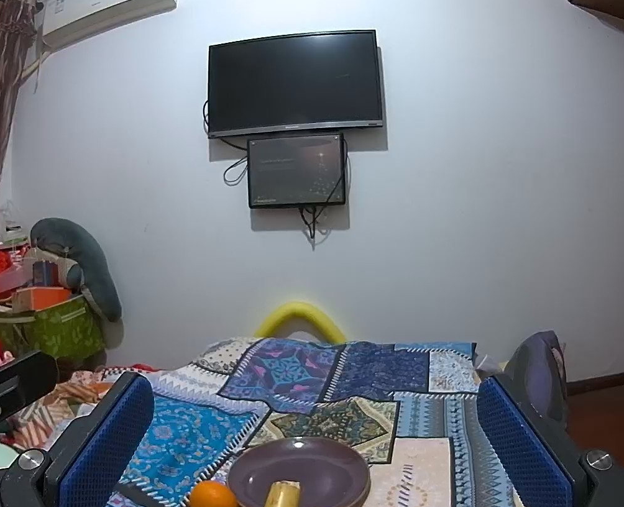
Of point (206, 9) and point (116, 363), the more distant from the viewpoint is point (116, 363).
Of point (550, 434) and point (211, 186), the more distant from the viewpoint is point (211, 186).
From point (206, 9) to point (384, 222) it is 1.3 metres.
The distance from the camera to point (269, 194) is 1.5 metres.
Point (590, 181) lies at roughly 1.4 metres from the camera.
The distance from point (550, 434) to point (116, 363) is 2.1 metres.
The distance between the camera and point (384, 222) comes out to 1.6 metres.
